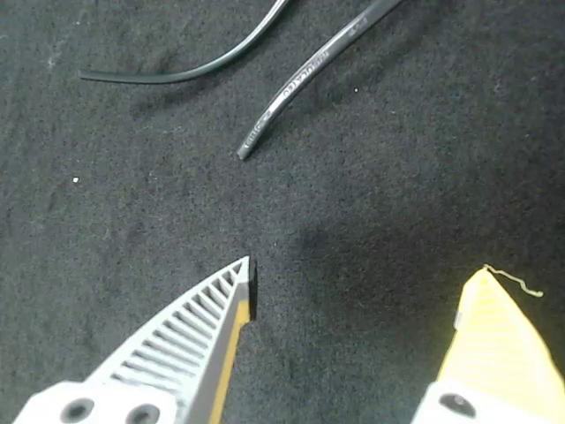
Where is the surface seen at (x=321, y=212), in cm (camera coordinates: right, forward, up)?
(1.6, 15.7, 0.1)

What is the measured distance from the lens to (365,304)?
5.85 inches

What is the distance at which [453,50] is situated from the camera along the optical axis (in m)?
0.143

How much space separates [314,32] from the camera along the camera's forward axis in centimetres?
16.4

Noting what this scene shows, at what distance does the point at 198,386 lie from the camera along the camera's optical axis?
0.271 ft

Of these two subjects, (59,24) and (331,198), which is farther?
(59,24)

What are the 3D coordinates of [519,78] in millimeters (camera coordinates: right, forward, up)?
(80, 134, 46)

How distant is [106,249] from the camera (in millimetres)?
196

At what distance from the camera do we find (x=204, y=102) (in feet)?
0.596

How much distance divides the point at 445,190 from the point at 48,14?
9.10 inches

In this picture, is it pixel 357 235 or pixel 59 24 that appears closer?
pixel 357 235

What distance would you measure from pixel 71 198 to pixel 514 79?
0.205 meters

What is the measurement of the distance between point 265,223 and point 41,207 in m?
0.132

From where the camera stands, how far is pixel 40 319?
0.686 feet

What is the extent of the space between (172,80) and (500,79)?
0.135 m

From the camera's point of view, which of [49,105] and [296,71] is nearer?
[296,71]

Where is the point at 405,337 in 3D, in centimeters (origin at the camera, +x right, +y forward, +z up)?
(4.4, 14.3, -4.4)

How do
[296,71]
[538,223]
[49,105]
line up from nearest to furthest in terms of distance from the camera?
1. [538,223]
2. [296,71]
3. [49,105]

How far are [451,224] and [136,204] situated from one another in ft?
0.457

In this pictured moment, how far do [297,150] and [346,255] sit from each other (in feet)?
0.154

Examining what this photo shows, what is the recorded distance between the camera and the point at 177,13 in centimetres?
19.0

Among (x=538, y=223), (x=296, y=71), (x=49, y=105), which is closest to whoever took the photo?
(x=538, y=223)

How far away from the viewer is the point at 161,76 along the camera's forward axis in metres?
0.185
